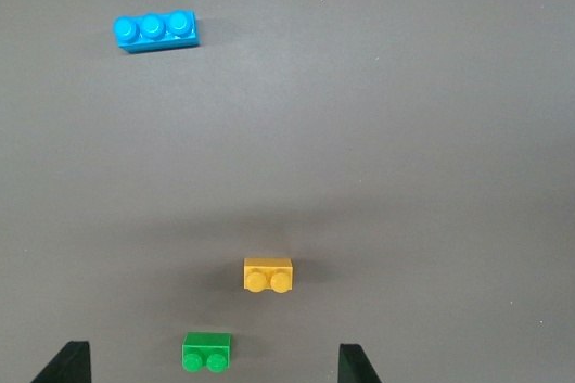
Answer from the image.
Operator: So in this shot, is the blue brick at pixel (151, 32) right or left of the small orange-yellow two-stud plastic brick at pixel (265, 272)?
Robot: left
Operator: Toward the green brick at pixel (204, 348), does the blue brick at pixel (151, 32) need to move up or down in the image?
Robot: down
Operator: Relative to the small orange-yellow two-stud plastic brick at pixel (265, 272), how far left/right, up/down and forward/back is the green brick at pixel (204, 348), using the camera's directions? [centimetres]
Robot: left: 8.0 centimetres, down: 10.6 centimetres, forward: 1.9 centimetres
